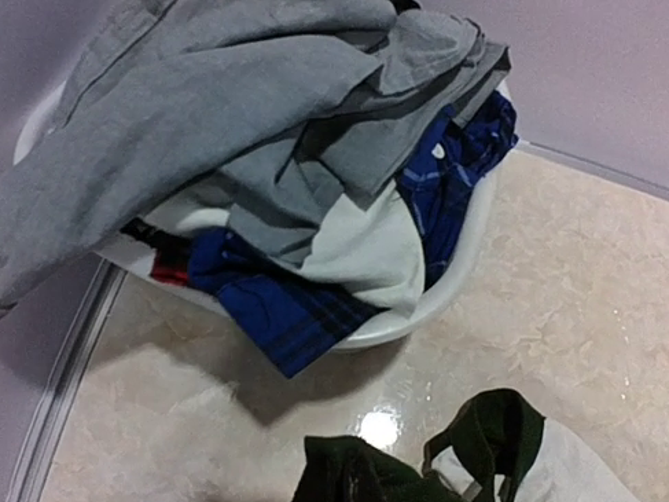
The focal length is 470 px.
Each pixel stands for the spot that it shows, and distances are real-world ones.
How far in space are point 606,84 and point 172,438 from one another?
1.723 feet

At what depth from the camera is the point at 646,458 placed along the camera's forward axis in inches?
13.43

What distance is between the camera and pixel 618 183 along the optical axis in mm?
481

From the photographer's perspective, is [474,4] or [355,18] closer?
[355,18]

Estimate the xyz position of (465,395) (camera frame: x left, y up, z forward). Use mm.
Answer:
(-109, -122, 371)

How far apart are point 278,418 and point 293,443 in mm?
23

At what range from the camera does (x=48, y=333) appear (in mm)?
371

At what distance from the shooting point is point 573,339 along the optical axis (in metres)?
0.395

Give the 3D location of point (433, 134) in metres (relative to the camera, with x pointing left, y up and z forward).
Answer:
(-0.057, 0.067, 0.259)

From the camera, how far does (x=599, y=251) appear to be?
0.438m

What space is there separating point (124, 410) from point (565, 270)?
16.87 inches

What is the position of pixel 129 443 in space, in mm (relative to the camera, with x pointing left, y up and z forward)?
(169, -161, 341)

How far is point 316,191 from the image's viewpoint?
0.248 m

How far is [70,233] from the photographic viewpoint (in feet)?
0.681

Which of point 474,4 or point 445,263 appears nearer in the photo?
point 445,263

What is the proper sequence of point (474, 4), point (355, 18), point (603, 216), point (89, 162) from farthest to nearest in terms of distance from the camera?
point (603, 216)
point (474, 4)
point (355, 18)
point (89, 162)

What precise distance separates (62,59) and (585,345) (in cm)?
52.6

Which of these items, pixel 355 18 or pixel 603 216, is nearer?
pixel 355 18

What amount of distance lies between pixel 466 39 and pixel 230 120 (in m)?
0.169

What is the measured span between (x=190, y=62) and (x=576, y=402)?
0.401m

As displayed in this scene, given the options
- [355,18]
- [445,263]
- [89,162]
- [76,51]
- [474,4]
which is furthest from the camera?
[474,4]

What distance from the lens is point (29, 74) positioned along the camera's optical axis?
284mm

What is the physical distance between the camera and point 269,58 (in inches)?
8.62
